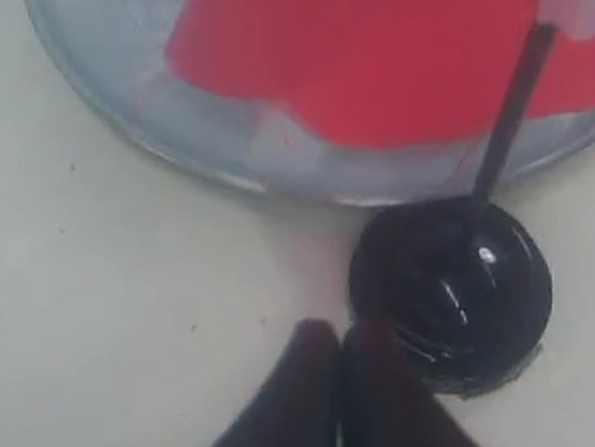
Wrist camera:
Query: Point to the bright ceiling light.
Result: no bright ceiling light in this image
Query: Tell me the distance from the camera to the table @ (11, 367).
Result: about 27.2 cm
